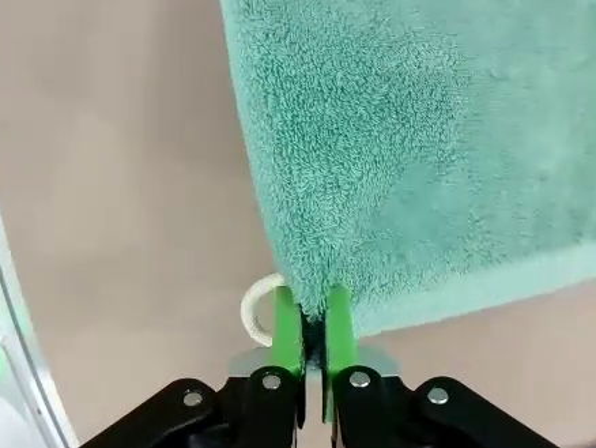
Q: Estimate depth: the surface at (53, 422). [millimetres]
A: 461 millimetres or so.
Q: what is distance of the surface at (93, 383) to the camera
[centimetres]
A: Its depth is about 26.4 centimetres.
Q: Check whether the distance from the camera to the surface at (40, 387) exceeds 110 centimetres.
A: no
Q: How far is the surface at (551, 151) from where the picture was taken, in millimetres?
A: 200 millimetres from the camera.
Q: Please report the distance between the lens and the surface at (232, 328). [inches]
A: I'd estimate 9.8 inches.
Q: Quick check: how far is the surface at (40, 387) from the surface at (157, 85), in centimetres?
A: Looks like 38.5 centimetres.
